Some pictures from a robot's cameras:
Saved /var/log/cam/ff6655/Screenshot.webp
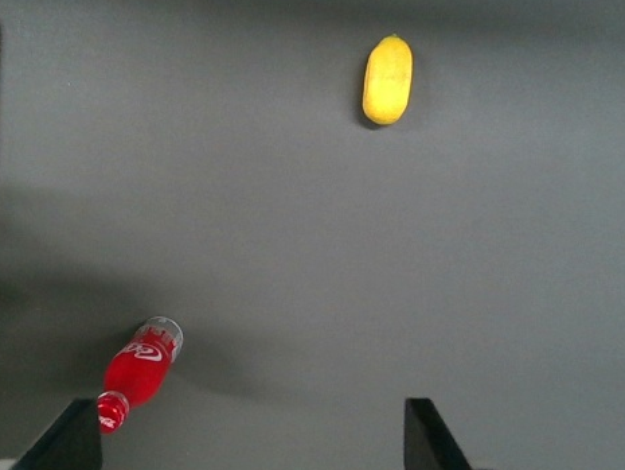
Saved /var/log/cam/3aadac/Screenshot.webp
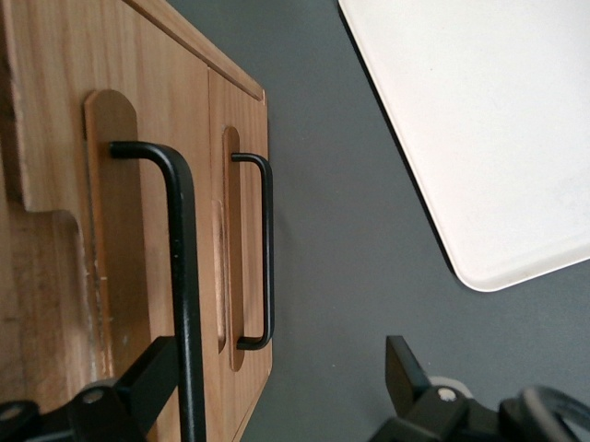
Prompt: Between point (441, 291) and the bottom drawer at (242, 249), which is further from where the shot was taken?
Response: point (441, 291)

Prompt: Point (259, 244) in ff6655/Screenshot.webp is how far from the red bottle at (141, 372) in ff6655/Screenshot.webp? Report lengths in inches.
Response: 7.5 inches

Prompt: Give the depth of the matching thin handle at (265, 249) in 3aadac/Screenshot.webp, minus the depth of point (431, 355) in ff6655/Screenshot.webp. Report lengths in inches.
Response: -12.7 inches

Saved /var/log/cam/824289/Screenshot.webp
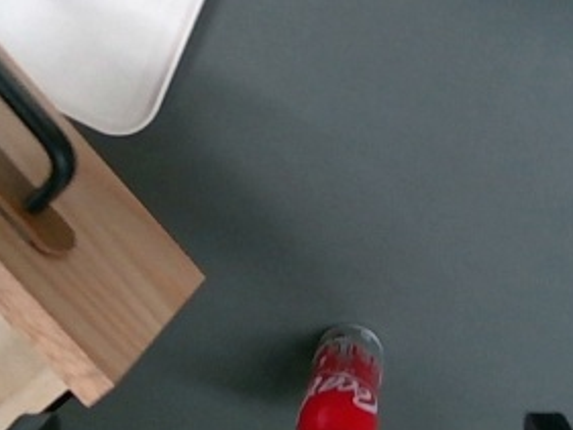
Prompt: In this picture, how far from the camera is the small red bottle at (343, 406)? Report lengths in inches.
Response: 19.9 inches

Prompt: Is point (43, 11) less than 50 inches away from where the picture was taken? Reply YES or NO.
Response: YES

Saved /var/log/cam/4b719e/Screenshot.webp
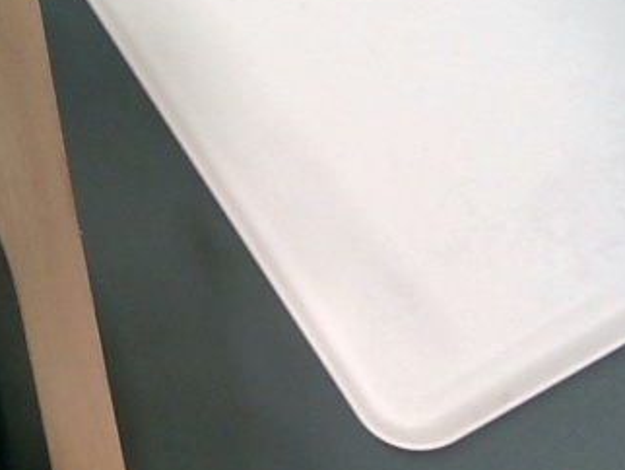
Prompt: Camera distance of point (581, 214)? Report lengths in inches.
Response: 14.2 inches

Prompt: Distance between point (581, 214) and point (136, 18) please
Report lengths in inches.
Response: 9.5 inches

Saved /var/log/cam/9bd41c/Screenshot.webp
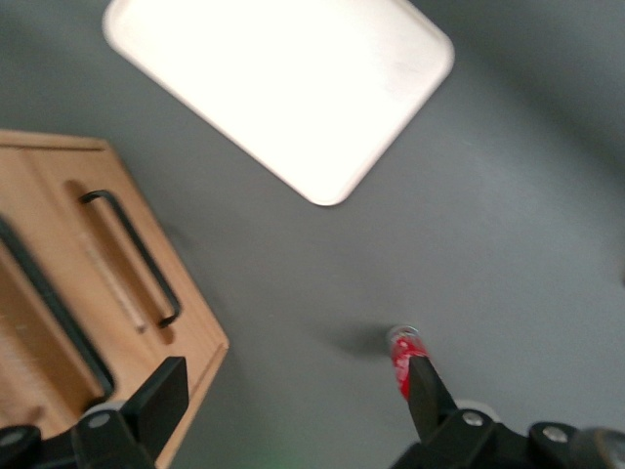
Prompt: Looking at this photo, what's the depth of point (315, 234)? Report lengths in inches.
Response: 21.2 inches

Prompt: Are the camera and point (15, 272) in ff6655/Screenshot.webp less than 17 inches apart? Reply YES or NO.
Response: NO

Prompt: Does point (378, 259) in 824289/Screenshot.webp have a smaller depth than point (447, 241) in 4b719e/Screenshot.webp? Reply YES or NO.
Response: NO

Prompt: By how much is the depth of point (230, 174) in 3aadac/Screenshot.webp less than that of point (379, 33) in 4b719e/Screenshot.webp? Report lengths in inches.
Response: 3.4 inches

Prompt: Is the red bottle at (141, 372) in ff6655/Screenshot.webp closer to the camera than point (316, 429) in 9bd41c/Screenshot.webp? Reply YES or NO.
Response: YES

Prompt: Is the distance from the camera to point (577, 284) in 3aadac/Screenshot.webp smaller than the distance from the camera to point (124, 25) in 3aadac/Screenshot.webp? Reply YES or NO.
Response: NO

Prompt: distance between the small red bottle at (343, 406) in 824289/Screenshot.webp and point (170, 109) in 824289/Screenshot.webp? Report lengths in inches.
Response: 9.9 inches

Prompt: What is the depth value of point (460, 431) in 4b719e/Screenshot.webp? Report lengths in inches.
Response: 14.7 inches

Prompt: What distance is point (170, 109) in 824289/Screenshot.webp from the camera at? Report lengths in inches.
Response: 23.4 inches

